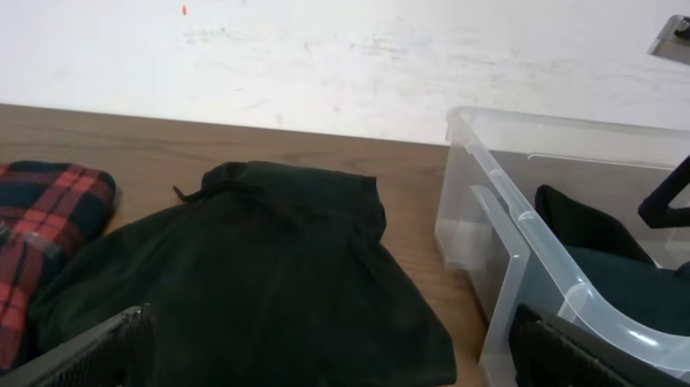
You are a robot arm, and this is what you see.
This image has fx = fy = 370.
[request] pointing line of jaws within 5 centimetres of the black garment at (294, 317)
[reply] no
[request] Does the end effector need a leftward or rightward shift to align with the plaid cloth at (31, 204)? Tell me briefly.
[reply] Should be left.
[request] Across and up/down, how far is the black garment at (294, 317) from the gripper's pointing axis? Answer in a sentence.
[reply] Move 2.0 centimetres left and 11.6 centimetres down.
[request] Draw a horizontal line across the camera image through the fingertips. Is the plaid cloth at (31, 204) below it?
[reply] No.
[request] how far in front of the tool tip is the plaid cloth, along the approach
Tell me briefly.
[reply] 21.0 centimetres from the fingertips.
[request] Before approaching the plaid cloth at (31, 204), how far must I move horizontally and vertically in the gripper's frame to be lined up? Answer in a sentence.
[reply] Move the gripper 25.3 centimetres left and 7.7 centimetres down.
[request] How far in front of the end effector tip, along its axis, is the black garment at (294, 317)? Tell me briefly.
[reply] Around 12.1 centimetres to go.
